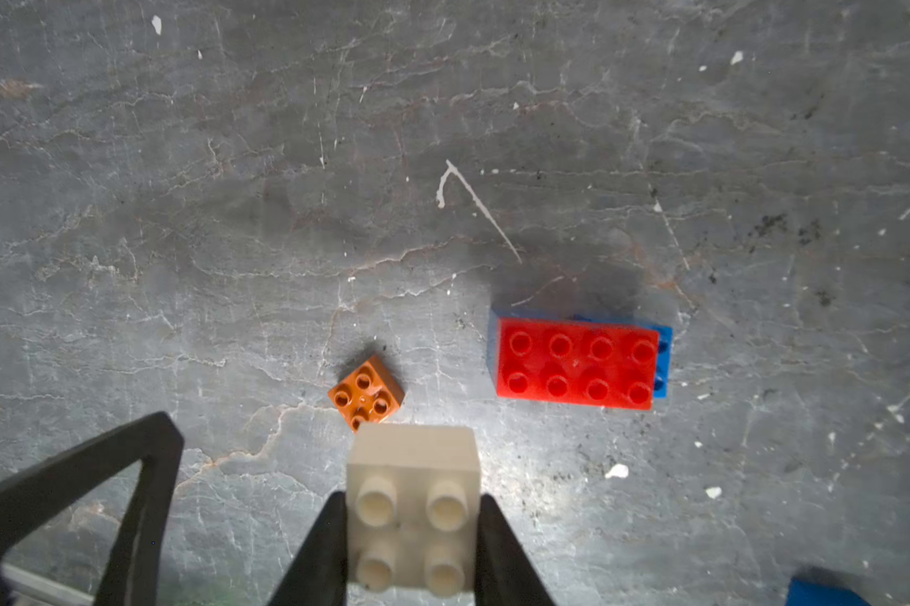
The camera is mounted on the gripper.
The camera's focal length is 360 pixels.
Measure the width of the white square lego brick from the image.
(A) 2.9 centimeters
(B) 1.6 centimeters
A
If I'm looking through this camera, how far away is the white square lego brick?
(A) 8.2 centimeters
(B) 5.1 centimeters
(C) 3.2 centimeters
A
